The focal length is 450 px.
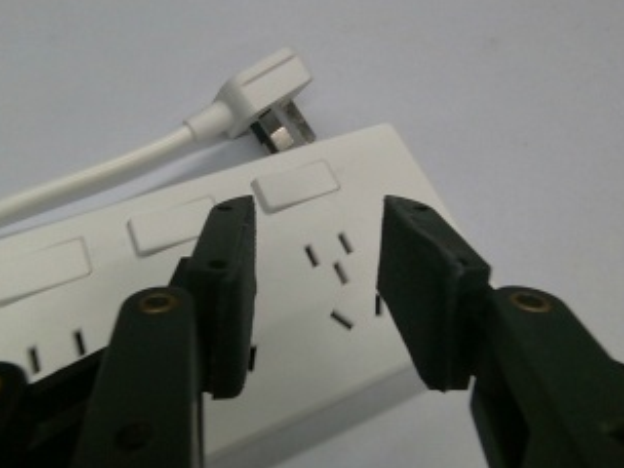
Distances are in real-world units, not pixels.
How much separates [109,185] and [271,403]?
10.9 cm

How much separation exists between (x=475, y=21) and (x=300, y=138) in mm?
141

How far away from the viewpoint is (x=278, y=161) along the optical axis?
164 mm

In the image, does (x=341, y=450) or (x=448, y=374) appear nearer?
(x=448, y=374)

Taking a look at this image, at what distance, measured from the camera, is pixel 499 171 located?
208mm

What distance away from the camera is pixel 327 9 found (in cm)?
23.9

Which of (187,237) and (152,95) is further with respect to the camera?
(152,95)

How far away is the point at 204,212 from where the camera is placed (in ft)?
0.490

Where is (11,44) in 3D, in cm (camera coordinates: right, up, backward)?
(-14.2, 9.0, -20.1)

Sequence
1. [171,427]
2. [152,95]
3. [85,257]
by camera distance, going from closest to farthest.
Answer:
1. [171,427]
2. [85,257]
3. [152,95]

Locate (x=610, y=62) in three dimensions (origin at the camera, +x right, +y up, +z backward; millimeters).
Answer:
(166, 95, -254)

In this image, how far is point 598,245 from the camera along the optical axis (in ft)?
0.654

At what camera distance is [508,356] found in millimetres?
68

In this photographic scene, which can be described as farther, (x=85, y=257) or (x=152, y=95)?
(x=152, y=95)

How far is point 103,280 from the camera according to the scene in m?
0.135

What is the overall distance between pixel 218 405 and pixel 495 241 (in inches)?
5.19

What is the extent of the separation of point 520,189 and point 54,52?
225 mm

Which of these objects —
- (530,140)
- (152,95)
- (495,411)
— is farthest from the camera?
(530,140)

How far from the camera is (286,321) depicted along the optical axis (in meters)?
0.138

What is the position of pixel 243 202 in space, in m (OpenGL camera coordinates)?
(-0.016, 0.008, -0.105)

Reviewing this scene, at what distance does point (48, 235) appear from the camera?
139mm

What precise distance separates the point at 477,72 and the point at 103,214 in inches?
7.65
